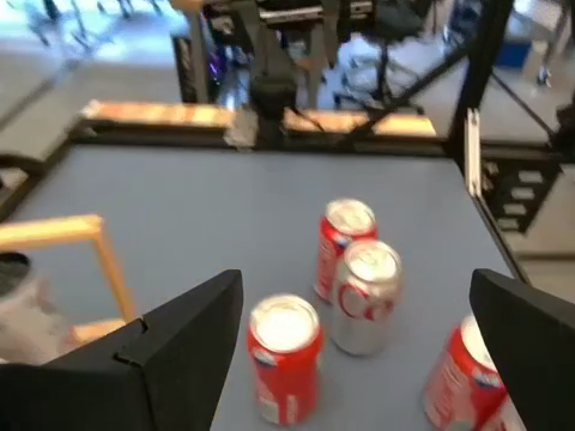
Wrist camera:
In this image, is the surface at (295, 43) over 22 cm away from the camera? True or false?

true

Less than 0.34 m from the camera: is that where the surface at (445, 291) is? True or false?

false

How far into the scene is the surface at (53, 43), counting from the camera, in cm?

About 370 cm from the camera.

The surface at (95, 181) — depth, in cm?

About 71 cm from the camera.

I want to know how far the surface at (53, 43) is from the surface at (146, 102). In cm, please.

Roughly 160 cm.

